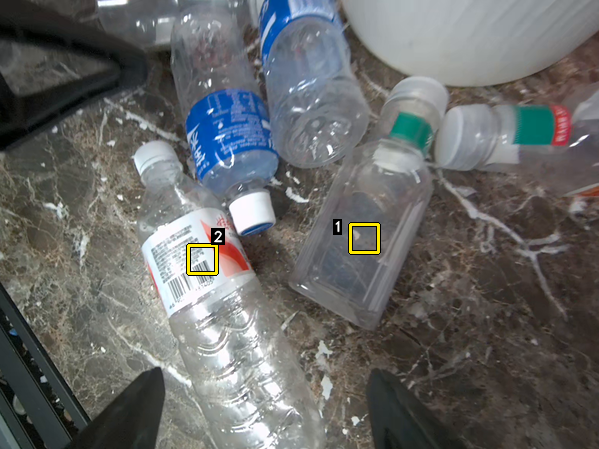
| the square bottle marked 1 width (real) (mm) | 57 |
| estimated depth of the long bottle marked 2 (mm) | 158 |
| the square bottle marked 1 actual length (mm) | 161 |
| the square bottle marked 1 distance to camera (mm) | 153 |
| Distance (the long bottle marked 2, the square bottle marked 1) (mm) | 99 |
